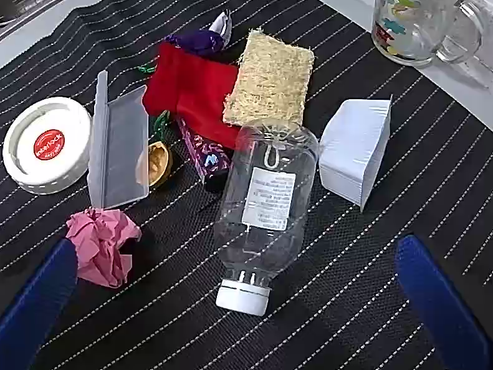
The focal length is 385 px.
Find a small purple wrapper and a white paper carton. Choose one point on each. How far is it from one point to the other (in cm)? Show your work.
Small purple wrapper: at (201, 153), depth ≈ 28.7 cm
White paper carton: at (356, 144), depth ≈ 25.6 cm
Offset across the image ≈ 11.0 cm
Depth offset = 28.7 − 25.6 = 3.1 cm
Distance = √(offset across the image² + depth offset²) = √(11.0² + 3.1²) = 11.4 cm
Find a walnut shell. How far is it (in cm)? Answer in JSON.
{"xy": [158, 164], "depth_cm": 30.0}
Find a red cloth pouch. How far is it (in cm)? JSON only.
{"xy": [194, 91], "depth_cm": 31.8}
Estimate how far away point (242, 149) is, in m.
0.26
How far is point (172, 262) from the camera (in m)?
0.27
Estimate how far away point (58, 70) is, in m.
0.39
